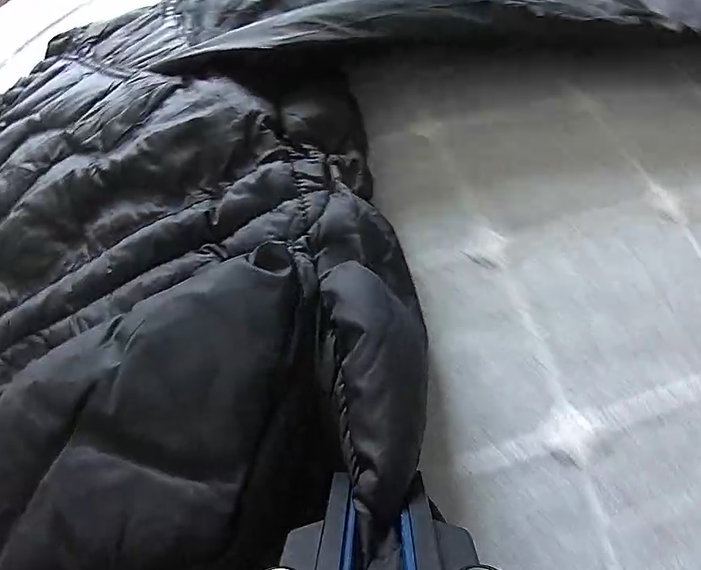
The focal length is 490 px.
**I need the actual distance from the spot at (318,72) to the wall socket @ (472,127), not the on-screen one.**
I'd need a view that shows the wall socket, and this one doesn't.

**At which pixel can you see the bed, and how far away, in centimeters?**
(695,360), 12.7 cm

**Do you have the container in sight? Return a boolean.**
false

